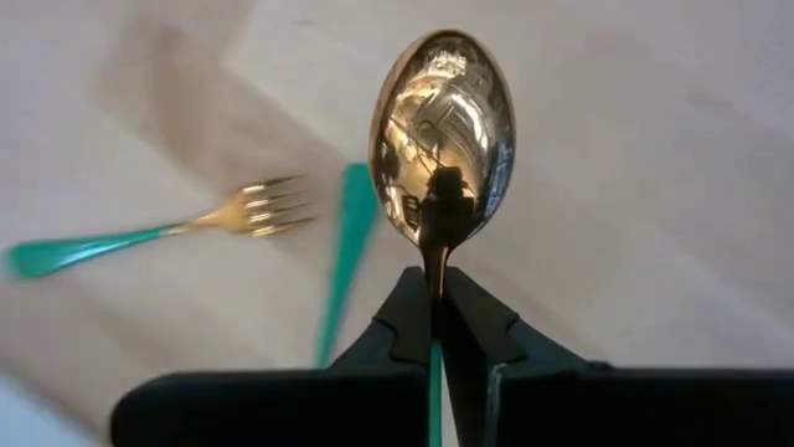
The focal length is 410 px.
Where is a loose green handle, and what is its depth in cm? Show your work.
Location: (347, 248)
Edge pixels: (336, 343), (365, 164)
Size in pixels = √((365 − 336)² + (343 − 164)²) = 181 px
Real size ≈ 8.0 cm
Depth = focal length × real size ÷ size in pixels = 410 × 8.0 ÷ 181 = 18.1 cm
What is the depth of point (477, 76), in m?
0.09
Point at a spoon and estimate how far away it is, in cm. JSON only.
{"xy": [443, 137], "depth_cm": 9.2}
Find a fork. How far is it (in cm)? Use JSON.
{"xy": [150, 236], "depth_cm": 19.4}
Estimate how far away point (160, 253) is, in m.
0.20
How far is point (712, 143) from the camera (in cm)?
14.0
